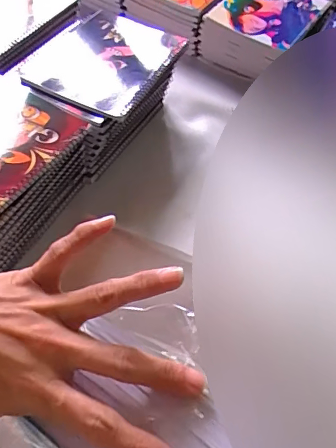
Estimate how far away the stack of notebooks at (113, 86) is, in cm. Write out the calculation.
Opposite edges: (187, 42), (84, 157)
Real span ~ 22.1 cm
Span in the image = sqrt((187 - 84)**2 + (157 - 42)**2) = 154 px
Focal length ~ 440 px
Depth = focal length * real span / span in the image = 440 * 22.1 / 154 = 63.1 cm
